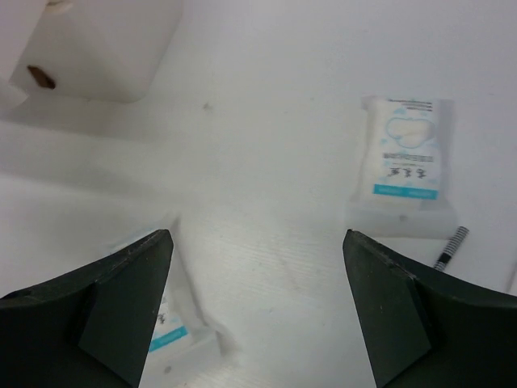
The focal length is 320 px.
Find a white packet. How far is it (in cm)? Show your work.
Position in the image: (397, 201)
Edges: (401, 236), (405, 99)
Size in pixels = √((405 - 401)² + (236 - 99)²) = 137 px
Actual size ≈ 14.9 cm
Depth = focal length · actual size / size in pixels = 320 · 14.9 / 137 = 34.8 cm
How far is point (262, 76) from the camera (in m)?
0.437
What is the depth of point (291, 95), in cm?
41.8
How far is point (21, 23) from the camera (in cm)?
28.8
